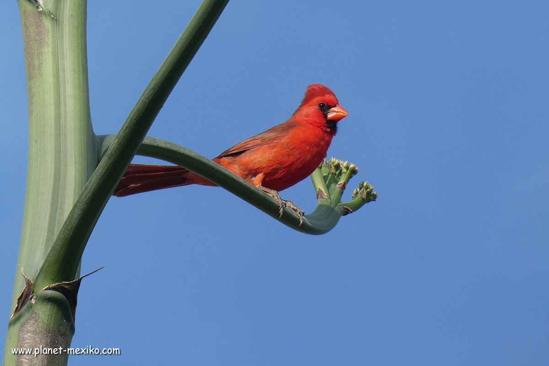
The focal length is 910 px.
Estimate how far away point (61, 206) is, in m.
0.419
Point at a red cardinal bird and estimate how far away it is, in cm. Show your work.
Location: (260, 151)
Edges: (115, 194), (347, 113)
Size in the image = √((347 - 115)² + (194 - 113)²) = 246 px
Physical size ≈ 20.5 cm
Distance from the camera = focal length · physical size / size in the image = 910 · 20.5 / 246 = 75.8 cm
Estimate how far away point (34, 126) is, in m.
0.432
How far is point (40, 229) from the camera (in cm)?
41.6
